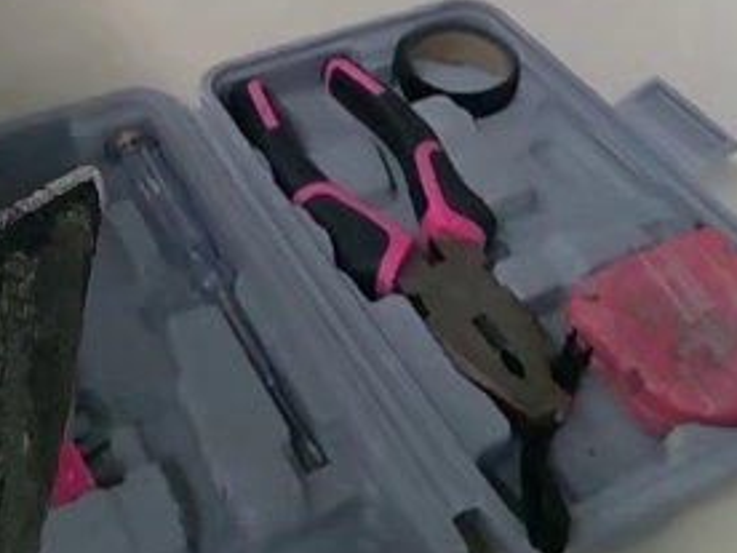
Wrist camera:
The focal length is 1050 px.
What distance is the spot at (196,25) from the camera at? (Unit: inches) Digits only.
15.4
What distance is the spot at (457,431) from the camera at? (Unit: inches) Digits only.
9.7
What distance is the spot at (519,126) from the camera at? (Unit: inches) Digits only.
13.1
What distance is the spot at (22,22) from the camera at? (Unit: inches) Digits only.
15.3
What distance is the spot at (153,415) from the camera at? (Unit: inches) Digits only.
10.0
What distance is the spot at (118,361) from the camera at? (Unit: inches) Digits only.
10.5
